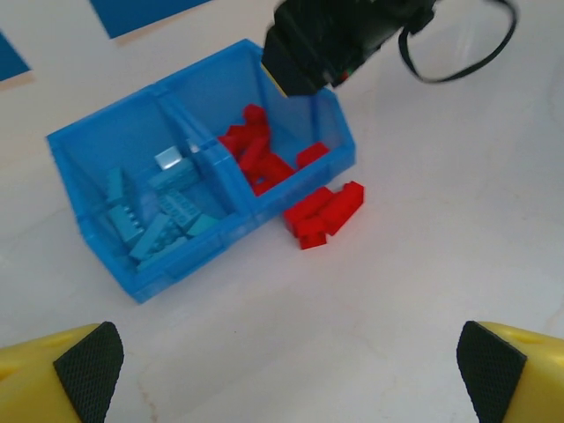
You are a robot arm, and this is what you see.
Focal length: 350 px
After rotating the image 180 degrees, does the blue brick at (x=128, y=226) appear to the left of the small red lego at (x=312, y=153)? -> no
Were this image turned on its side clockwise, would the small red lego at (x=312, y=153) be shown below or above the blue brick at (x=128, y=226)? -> below
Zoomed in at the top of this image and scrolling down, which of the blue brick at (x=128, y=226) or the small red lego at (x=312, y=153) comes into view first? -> the small red lego
